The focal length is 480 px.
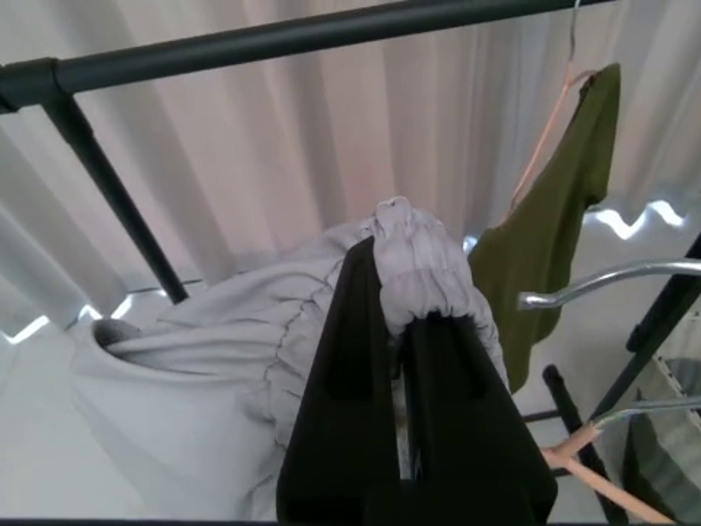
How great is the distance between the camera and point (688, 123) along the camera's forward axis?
1.39 m

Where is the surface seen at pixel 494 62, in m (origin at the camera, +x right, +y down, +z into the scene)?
(0.355, -0.494, 1.162)

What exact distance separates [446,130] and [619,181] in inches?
26.77

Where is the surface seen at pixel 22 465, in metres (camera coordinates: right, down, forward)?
(-0.947, 0.586, 1.335)

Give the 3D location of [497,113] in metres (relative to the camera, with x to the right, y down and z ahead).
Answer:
(0.393, -0.400, 1.263)

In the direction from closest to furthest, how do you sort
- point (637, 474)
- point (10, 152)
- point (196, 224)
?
point (637, 474) → point (10, 152) → point (196, 224)

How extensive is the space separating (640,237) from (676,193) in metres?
0.19

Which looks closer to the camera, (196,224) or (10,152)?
(10,152)

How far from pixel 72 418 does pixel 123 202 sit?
1.21 metres

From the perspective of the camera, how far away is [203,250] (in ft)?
4.92

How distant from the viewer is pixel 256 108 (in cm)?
121.0

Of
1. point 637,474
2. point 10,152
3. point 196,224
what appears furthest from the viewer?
point 196,224

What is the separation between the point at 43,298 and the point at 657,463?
1.75 m

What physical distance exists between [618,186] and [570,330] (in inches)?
21.28

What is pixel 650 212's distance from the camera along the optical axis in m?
1.67

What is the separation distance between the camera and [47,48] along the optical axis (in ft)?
3.24

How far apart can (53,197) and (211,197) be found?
0.44 metres

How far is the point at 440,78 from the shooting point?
3.958ft

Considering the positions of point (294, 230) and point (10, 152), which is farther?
point (294, 230)

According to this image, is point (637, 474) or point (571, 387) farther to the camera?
point (571, 387)

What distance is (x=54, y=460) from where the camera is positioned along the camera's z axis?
1.33 meters

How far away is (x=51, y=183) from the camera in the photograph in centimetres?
129.6

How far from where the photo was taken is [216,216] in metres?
1.49
